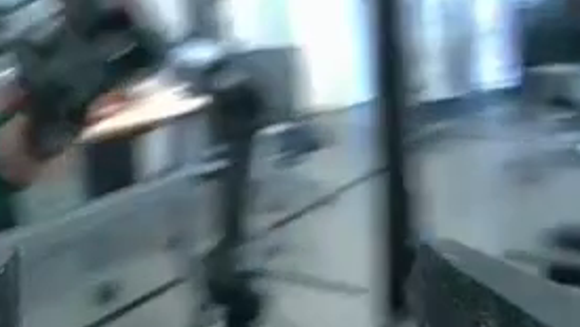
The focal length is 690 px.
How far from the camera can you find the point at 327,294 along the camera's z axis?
318.2cm

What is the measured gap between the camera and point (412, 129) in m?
0.824

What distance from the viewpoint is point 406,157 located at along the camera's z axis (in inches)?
32.54

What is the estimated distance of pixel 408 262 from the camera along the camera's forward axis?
2.816 ft

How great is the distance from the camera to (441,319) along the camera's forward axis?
4.06 inches

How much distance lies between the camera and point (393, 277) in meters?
0.870

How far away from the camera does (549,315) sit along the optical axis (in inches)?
3.29
